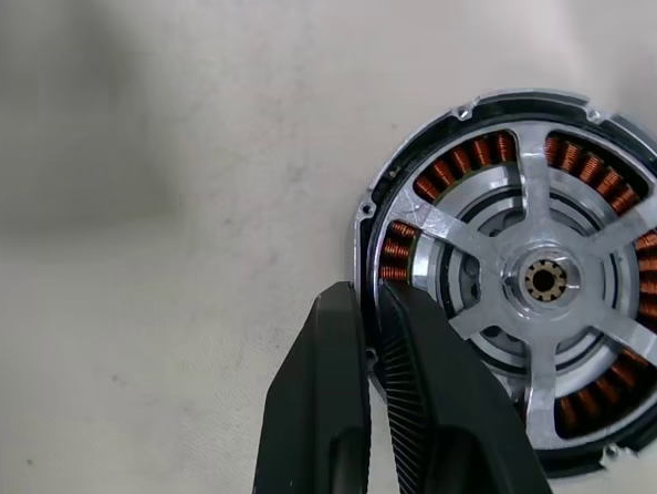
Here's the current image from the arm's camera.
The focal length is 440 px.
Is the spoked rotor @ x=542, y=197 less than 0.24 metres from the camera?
yes

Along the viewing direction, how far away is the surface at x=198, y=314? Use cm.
about 11.7 centimetres

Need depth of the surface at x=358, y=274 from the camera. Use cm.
about 10.2 centimetres

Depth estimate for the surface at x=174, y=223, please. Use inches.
about 4.7 inches

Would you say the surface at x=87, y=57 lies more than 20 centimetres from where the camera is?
no

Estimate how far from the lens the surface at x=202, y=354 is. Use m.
about 0.116 metres

